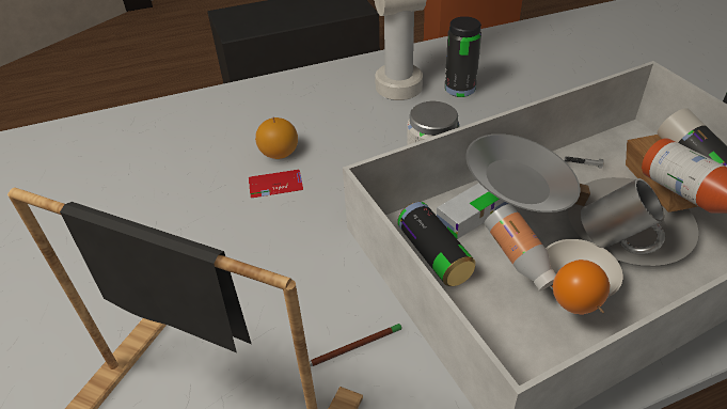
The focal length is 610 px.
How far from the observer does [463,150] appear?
0.942m

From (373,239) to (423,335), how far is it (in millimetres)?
148

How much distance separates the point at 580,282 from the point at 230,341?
0.415m

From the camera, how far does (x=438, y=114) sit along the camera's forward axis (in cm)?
94.5

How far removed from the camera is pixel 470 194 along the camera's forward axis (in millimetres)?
929

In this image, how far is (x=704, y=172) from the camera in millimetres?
779

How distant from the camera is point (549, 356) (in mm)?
754

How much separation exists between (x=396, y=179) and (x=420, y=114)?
115 millimetres

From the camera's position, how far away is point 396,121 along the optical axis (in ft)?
3.737

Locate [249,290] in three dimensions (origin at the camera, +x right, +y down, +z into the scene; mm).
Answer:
(-158, 120, 855)

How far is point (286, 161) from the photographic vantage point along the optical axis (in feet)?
3.483

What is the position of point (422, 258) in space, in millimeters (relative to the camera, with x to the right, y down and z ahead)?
(85, 79, 881)

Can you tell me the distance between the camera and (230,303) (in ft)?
1.820

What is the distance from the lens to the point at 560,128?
1.025 meters

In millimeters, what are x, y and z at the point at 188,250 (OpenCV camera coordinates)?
(-141, 37, 499)

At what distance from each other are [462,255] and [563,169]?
0.221m
